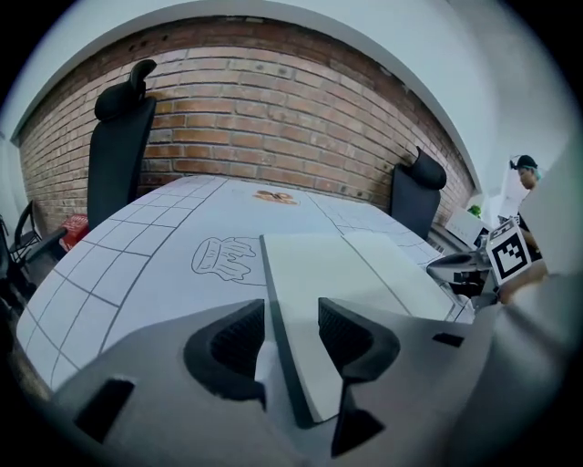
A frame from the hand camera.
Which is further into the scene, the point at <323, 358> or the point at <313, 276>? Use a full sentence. When the point at <323, 358> and the point at <313, 276> are compared by camera distance, the farther is the point at <313, 276>.
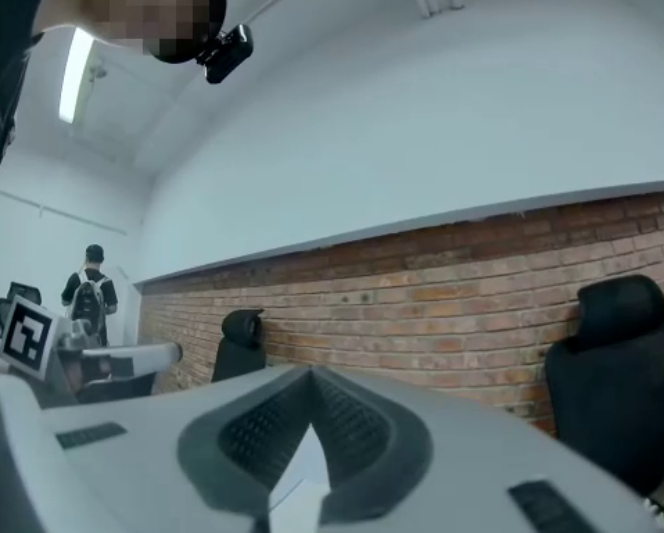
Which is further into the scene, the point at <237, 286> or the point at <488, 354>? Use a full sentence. When the point at <237, 286> and the point at <488, 354> are compared by camera distance, the farther is the point at <237, 286>.
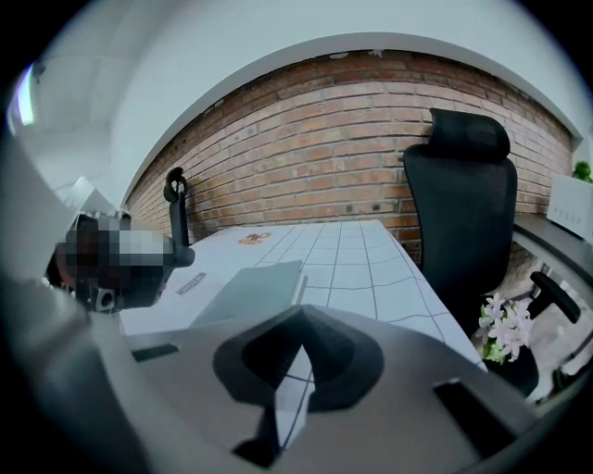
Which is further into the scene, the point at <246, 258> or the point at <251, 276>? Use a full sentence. When the point at <246, 258> and the point at <251, 276> are compared by camera distance, the farther is the point at <246, 258>.
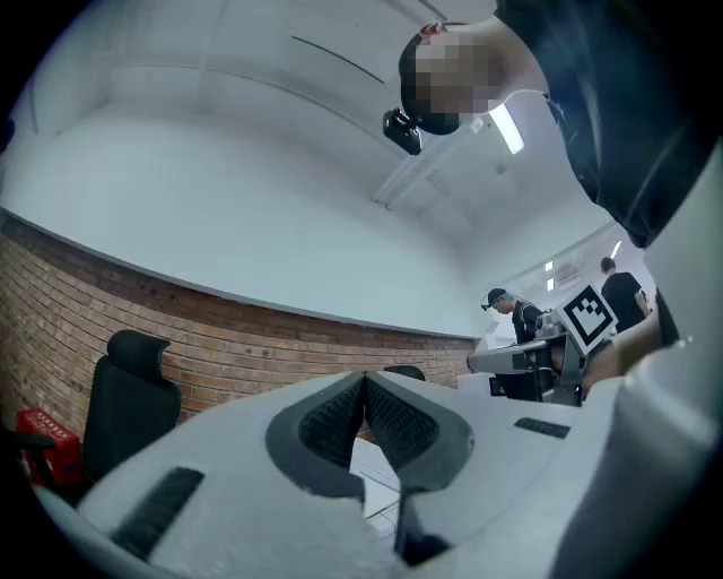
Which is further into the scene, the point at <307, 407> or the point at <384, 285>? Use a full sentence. When the point at <307, 407> and the point at <384, 285> are compared by camera distance, the farther is the point at <384, 285>.
